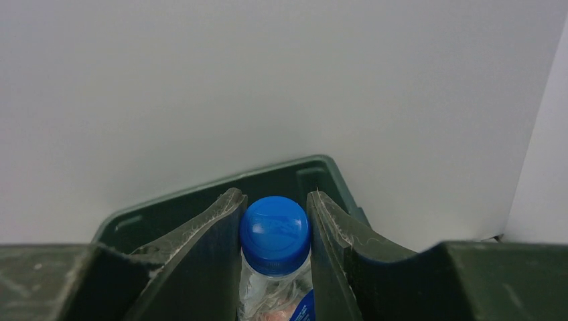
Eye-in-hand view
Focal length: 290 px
Q: How far should the jaws open to grab the blue cap at 274,225? Give it in centimeters.
A: 2.7 cm
Q: Where along the depth axis is the blue cap at 274,225, counting from the camera? Give it in centimeters.
A: 11.3 cm
